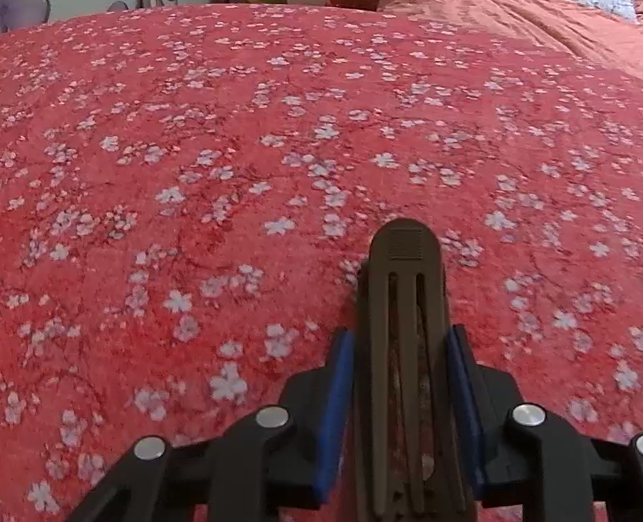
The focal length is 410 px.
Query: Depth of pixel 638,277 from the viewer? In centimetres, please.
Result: 15.4
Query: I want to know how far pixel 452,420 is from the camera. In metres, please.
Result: 0.099
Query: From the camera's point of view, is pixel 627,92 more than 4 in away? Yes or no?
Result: yes
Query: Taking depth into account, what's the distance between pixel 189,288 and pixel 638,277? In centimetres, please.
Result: 20.0
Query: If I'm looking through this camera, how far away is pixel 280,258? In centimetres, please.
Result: 15.7
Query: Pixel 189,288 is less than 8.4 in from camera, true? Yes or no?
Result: yes
